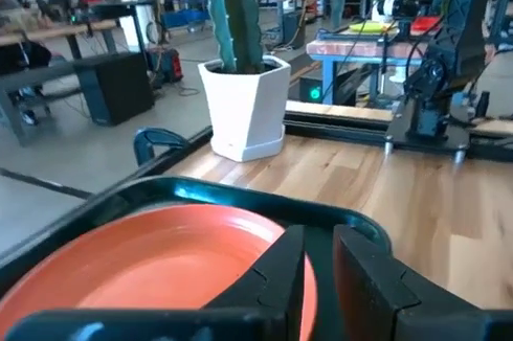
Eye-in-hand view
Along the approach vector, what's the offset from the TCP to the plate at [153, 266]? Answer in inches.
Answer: Approximately 7.6 in
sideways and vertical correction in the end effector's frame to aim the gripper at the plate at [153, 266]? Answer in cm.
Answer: 14.9 cm left, 13.8 cm down
